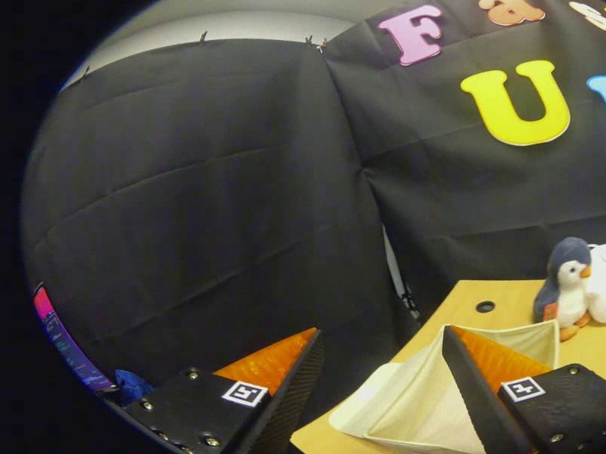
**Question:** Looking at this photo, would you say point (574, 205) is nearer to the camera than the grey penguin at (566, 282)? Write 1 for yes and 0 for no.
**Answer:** 0

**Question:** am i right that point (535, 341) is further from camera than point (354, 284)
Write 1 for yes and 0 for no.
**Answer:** 0

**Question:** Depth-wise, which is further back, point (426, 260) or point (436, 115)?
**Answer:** point (426, 260)

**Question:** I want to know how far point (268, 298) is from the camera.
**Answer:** 72cm

